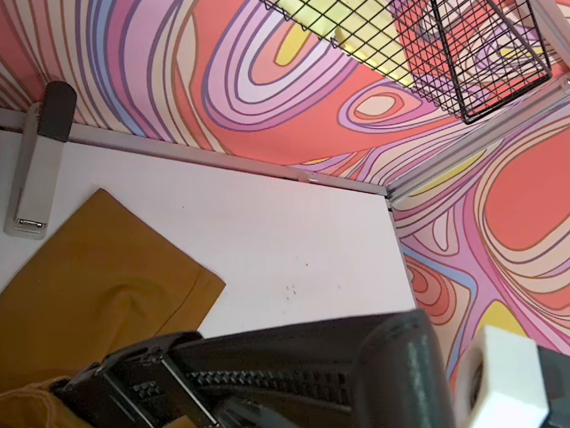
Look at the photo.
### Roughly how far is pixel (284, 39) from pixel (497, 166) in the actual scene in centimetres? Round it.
50 centimetres

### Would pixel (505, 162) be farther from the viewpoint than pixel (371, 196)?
no

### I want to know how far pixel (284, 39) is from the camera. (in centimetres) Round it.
53 centimetres

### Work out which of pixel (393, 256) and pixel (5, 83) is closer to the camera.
pixel (5, 83)

